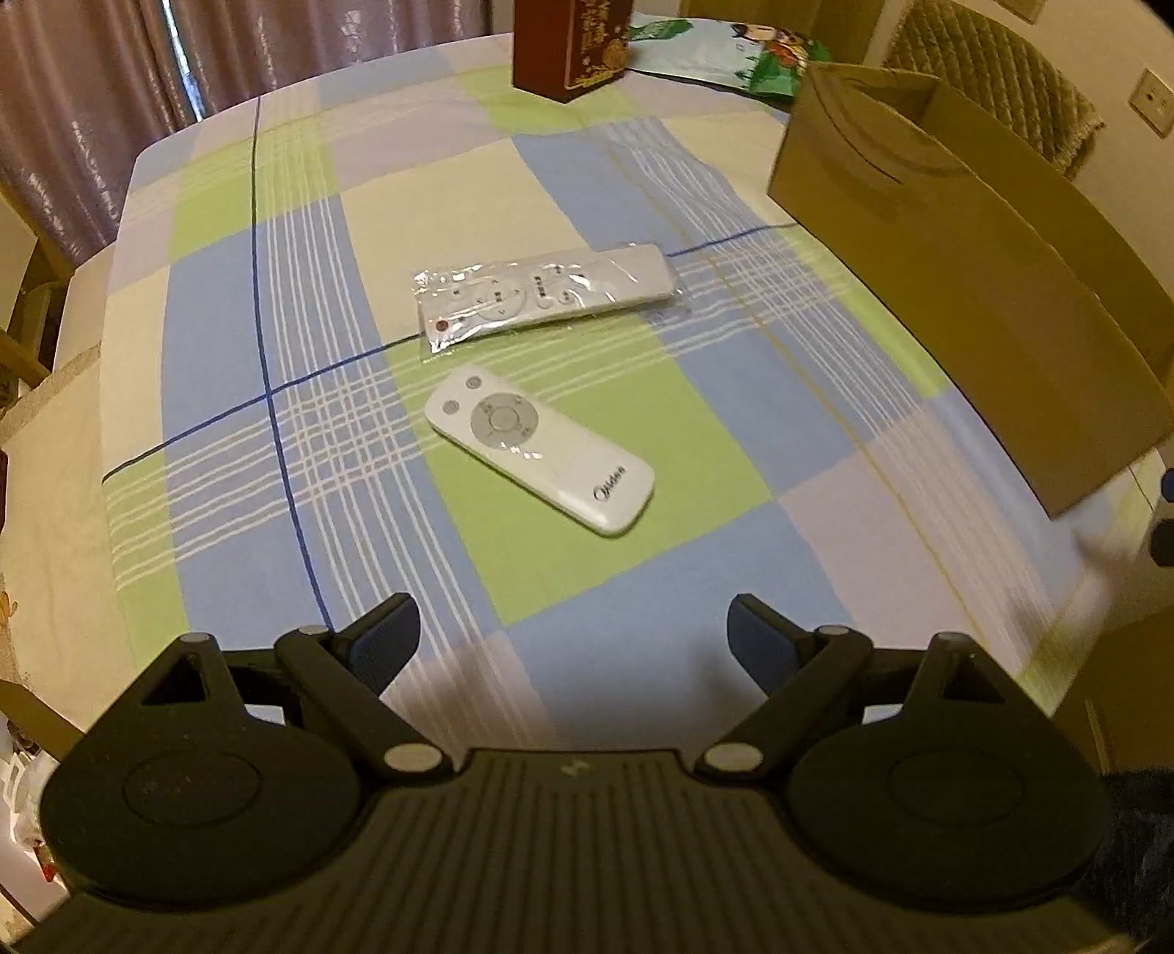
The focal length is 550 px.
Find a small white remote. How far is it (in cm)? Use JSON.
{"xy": [556, 459], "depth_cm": 25.2}
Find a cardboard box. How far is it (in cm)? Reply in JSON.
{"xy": [972, 243], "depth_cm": 24.8}
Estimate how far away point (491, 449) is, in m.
0.25
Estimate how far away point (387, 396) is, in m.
0.28
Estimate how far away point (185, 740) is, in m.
0.05
